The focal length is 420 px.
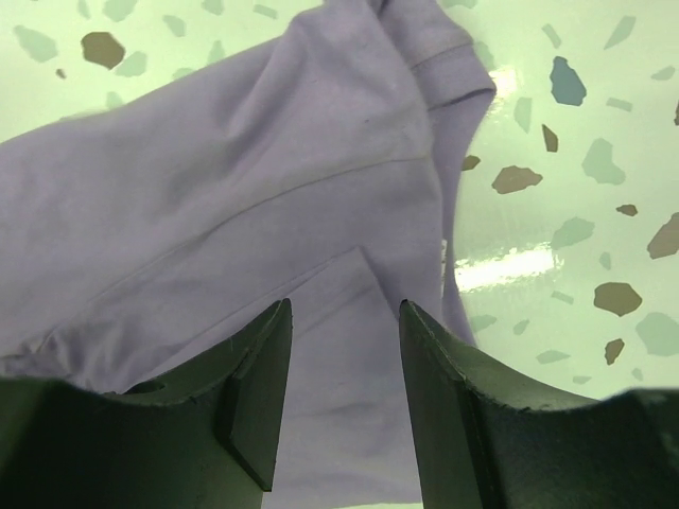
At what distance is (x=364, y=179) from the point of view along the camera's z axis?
185 millimetres

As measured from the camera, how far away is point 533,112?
17.9cm

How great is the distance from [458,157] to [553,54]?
5.6 cm

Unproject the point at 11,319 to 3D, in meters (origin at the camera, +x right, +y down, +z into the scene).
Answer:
(-0.188, 0.033, 0.230)

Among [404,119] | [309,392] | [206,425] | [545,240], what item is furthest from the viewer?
[309,392]

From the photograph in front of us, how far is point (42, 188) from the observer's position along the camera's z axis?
205mm

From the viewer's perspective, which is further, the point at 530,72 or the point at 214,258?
the point at 214,258

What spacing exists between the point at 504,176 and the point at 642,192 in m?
0.060

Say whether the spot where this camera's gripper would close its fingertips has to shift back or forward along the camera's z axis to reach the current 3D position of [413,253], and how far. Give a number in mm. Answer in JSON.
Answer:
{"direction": "forward", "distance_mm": 47}

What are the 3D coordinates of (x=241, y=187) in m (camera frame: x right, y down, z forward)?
(-0.051, -0.035, 0.198)

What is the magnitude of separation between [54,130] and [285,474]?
0.211m

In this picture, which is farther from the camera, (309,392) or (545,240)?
(309,392)

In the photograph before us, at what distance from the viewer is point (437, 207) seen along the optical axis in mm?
186

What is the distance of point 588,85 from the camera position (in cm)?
17.4

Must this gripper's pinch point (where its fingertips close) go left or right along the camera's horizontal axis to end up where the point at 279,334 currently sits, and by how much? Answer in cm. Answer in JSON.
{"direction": "left", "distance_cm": 1.9}

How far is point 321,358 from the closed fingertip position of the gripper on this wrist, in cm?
7.4

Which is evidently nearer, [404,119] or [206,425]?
[206,425]

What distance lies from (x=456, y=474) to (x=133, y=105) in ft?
0.627

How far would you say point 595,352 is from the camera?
19.8 cm

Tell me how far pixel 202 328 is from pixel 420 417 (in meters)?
0.146

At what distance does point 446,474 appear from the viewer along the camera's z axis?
81 mm

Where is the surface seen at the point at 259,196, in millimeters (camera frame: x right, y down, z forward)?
(-42, -30, 197)

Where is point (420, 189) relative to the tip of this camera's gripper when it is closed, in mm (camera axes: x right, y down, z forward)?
(33, -49, 33)

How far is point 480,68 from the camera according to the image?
168mm

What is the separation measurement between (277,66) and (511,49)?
0.324ft

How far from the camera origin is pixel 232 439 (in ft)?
0.246

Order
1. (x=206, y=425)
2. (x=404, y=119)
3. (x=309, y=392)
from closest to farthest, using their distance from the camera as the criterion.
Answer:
(x=206, y=425) → (x=404, y=119) → (x=309, y=392)
